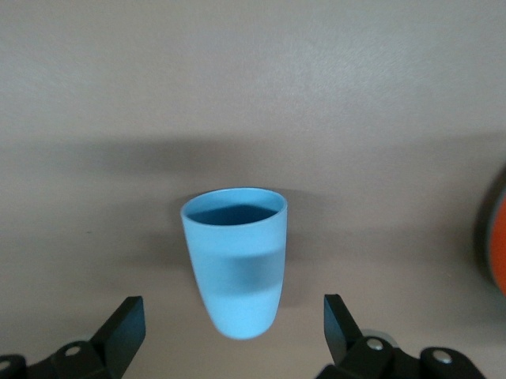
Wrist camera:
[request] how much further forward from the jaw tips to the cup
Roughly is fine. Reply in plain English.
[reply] The axial distance from the jaws to the cup is 57 mm.
